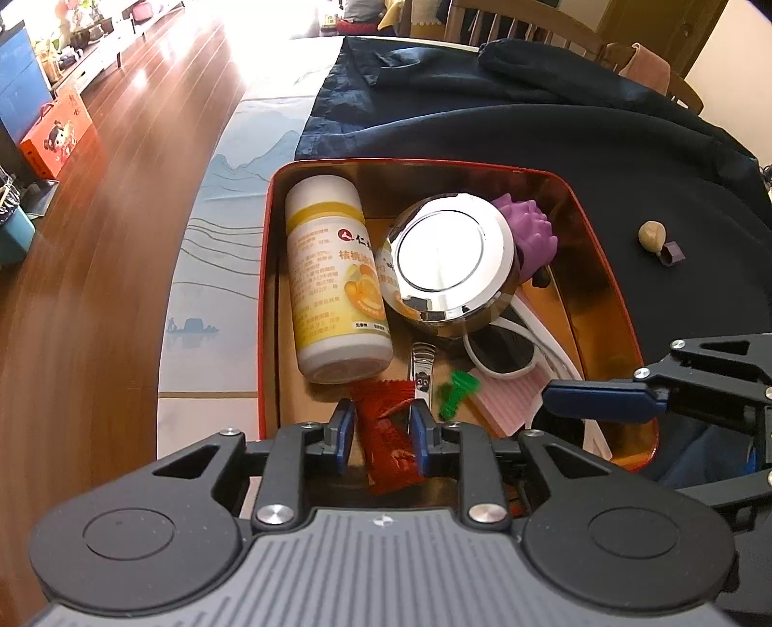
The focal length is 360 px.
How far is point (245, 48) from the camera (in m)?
1.793
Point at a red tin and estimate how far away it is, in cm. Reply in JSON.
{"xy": [599, 251], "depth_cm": 18.0}
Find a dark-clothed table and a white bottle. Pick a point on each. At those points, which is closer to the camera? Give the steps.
Dark-clothed table: at (627, 159), depth ≈ 31.5 cm
White bottle: at (333, 285), depth ≈ 15.9 cm
Depths: 15.9 < 31.5
Answer: white bottle
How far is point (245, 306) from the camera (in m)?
0.208
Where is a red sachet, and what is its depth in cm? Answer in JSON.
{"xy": [386, 445], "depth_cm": 15.5}
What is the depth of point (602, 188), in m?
0.294
